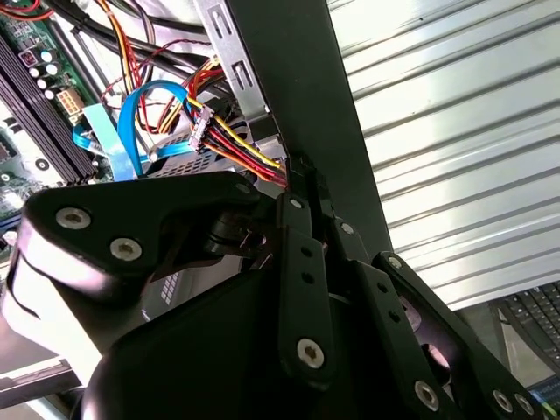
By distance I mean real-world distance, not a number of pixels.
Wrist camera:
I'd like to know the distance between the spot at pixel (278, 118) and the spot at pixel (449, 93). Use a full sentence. A string stretched from the spot at pixel (278, 118) to the spot at pixel (449, 93) would measure 24.6cm.
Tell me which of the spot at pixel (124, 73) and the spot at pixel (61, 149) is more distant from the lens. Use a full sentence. Measured from the camera, the farther of the spot at pixel (124, 73) and the spot at pixel (61, 149) is the spot at pixel (61, 149).
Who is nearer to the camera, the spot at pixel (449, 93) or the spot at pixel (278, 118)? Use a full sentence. Comparing the spot at pixel (449, 93) and the spot at pixel (278, 118), the smaller distance from the camera belongs to the spot at pixel (278, 118).
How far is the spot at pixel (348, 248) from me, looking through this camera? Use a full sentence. In camera coordinates, the spot at pixel (348, 248) has a depth of 11.4cm.
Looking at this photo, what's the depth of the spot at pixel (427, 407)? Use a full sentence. The z-distance from the camera to the spot at pixel (427, 407) is 6.4cm.
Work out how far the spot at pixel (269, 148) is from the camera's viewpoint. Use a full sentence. From the viewpoint of this photo, the spot at pixel (269, 148) is 16.8cm away.
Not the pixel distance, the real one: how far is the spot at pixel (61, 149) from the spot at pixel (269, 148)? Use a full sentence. The distance separating the spot at pixel (61, 149) and the spot at pixel (269, 148) is roughly 24.5cm.
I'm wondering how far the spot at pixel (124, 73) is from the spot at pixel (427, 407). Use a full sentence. The distance from the spot at pixel (427, 407) to the spot at pixel (124, 73) is 25.1cm.
